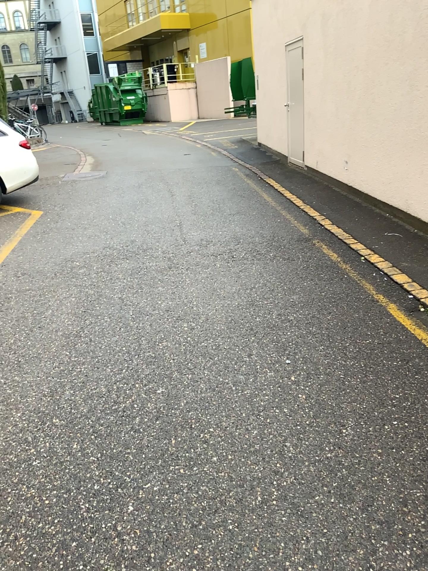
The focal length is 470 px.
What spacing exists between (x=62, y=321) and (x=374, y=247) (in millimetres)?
2936

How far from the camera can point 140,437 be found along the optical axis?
2293 mm

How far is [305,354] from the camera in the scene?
9.60ft

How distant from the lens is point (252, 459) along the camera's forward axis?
2.12 metres

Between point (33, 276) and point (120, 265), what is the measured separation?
777 mm

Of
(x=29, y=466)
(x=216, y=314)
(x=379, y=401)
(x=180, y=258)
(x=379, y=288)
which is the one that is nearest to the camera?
(x=29, y=466)

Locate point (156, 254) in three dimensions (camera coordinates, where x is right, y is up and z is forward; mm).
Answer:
(-562, 246, 4676)

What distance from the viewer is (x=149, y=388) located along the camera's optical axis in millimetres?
2666

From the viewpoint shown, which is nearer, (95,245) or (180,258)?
(180,258)

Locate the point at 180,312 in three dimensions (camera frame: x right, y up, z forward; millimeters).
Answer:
(-241, -245, 3525)

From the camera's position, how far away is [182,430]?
232cm

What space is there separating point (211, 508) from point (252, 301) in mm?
1943

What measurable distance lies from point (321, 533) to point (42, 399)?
1.62m

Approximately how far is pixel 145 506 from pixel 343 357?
1.50 meters

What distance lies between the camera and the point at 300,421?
92.3 inches

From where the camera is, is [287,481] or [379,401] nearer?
[287,481]

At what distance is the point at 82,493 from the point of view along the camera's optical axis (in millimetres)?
1989

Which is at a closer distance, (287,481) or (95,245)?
(287,481)

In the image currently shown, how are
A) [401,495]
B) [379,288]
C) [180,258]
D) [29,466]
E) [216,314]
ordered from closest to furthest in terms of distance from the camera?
[401,495]
[29,466]
[216,314]
[379,288]
[180,258]

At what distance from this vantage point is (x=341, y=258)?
4391 millimetres

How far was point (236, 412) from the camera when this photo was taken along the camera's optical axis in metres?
2.43

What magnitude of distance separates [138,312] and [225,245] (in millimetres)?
1556

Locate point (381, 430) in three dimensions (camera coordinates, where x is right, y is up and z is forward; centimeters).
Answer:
(80, -72, 225)
